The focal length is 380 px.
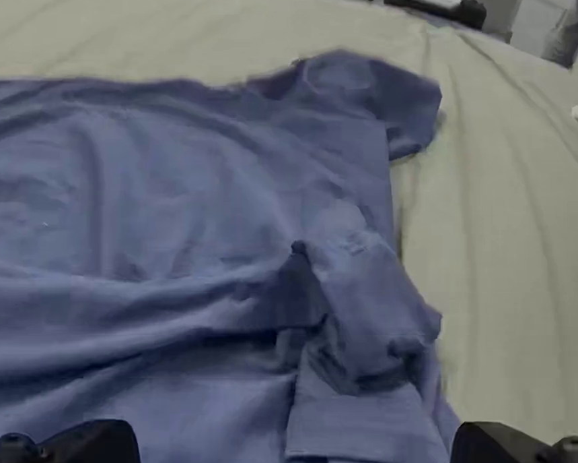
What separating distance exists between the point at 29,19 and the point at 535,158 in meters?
0.749

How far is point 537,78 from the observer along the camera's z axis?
0.580 meters

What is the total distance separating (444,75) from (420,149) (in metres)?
0.232

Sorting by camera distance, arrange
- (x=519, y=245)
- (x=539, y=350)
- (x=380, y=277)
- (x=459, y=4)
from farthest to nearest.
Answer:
(x=459, y=4), (x=519, y=245), (x=539, y=350), (x=380, y=277)

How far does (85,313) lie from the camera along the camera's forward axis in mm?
147

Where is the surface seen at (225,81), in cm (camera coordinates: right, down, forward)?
(-6.1, -14.3, 34.8)

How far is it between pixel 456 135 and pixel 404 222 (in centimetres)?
15.8

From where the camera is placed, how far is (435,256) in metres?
0.226

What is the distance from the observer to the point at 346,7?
656mm

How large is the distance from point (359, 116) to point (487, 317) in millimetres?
169

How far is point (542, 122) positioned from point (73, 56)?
0.591 meters

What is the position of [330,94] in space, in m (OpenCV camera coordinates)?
(0.031, -0.107, 0.285)

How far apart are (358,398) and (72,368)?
11.7cm

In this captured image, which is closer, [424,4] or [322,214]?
[322,214]

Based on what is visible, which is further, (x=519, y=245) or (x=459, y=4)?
(x=459, y=4)

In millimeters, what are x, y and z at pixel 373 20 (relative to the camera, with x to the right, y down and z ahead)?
(150, -382, 616)

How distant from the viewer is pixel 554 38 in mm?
1245

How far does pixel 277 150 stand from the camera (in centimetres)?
25.2

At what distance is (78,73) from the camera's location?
0.335m

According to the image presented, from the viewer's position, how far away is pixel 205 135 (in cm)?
26.6

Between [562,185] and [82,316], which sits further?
[562,185]

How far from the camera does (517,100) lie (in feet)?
1.521

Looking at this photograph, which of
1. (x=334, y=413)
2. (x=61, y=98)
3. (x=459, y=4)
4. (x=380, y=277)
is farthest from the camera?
(x=459, y=4)
